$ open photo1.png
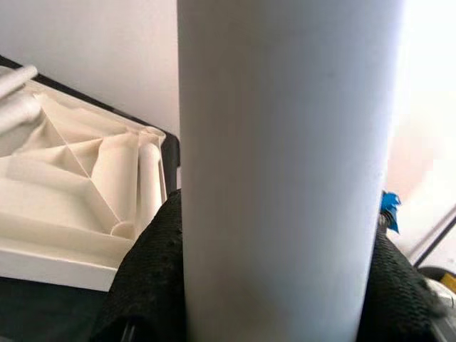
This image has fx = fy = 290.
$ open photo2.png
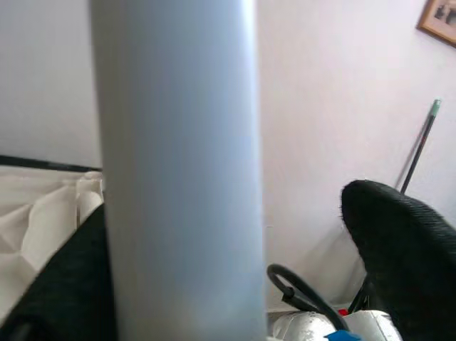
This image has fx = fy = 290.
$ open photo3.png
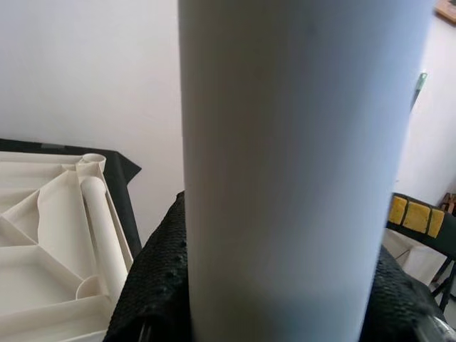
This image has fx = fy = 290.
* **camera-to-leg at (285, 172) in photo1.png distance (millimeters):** 52
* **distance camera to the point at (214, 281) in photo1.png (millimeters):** 56
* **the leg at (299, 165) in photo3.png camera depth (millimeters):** 52
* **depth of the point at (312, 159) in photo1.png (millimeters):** 52
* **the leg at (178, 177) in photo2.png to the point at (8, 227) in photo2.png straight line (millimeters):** 533
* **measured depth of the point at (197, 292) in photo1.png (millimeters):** 58
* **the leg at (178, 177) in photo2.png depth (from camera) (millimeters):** 50
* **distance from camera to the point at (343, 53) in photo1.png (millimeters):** 48
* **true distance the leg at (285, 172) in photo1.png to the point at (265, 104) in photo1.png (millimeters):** 12
